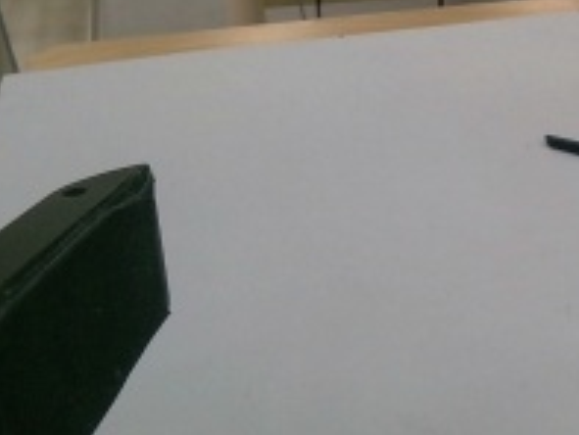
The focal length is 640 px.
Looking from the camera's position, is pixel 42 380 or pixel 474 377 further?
pixel 474 377

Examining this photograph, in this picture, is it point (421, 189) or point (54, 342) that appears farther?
point (421, 189)

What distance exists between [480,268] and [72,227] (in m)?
0.175

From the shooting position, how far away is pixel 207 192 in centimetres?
27.7

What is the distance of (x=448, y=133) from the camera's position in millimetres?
310

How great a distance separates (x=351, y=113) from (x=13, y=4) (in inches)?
112.27

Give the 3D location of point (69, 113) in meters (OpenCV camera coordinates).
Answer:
(-0.108, -0.053, 0.345)

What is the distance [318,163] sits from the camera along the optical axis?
0.960ft

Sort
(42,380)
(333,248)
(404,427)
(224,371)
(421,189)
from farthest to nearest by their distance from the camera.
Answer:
1. (421,189)
2. (333,248)
3. (224,371)
4. (404,427)
5. (42,380)

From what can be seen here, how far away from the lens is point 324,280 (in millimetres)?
227

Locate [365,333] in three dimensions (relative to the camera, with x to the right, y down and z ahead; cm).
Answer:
(2.5, 3.7, 20.5)

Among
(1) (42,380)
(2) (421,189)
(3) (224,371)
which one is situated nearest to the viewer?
(1) (42,380)

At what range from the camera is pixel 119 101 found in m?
0.354

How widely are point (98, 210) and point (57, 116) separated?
0.278 meters

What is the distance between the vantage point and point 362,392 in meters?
0.186

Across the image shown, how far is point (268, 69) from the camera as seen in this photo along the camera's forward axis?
0.384 metres

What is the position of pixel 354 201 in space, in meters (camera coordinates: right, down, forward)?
(0.028, -0.007, 0.266)

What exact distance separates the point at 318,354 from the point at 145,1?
2.822m

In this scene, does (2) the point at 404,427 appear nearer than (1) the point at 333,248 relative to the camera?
Yes

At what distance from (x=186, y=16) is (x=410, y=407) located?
2602 millimetres

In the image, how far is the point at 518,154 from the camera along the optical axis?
291mm

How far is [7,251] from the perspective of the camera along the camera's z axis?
75 mm

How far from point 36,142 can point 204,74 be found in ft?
0.334
